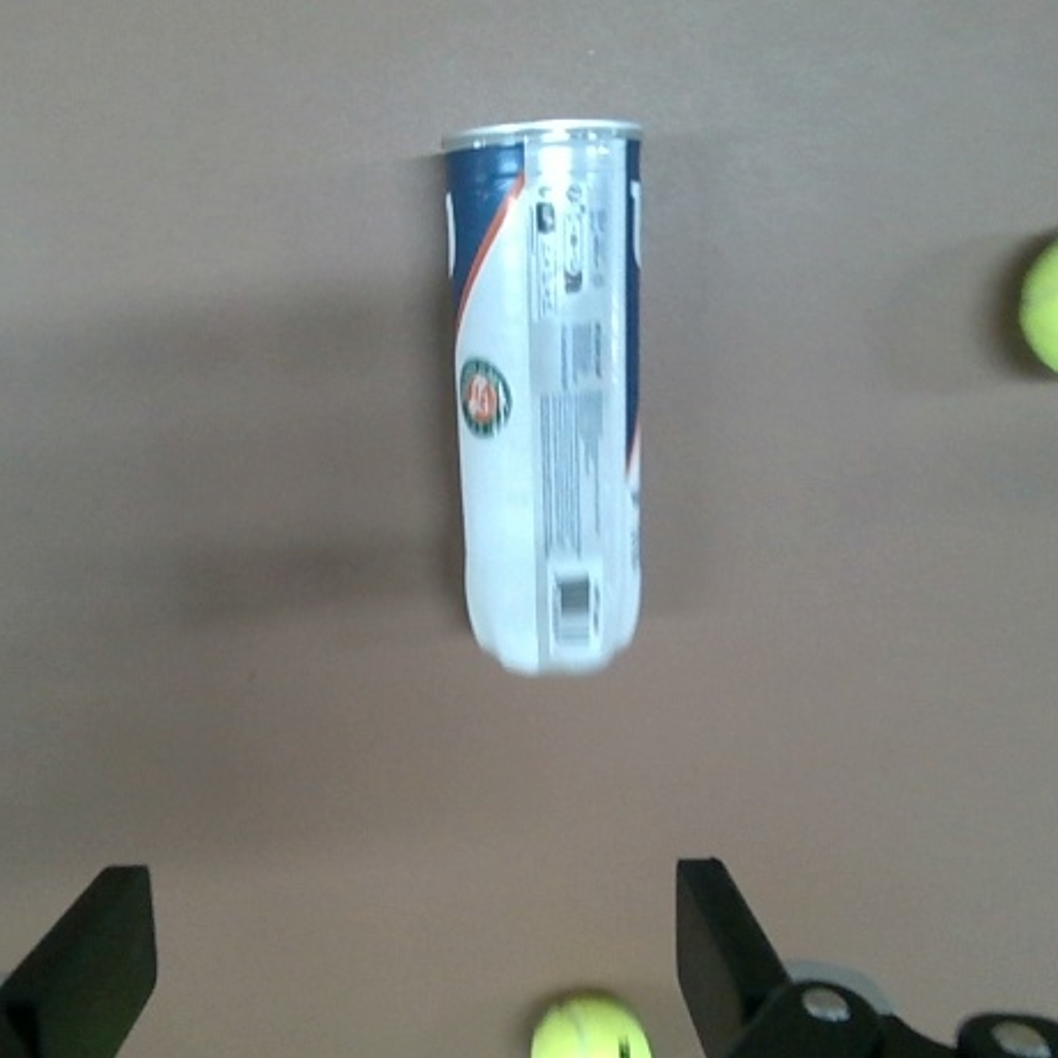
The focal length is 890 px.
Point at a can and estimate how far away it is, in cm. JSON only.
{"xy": [543, 203], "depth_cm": 30.0}
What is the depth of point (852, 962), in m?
0.51
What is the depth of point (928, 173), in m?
0.36
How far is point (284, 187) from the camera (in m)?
0.36
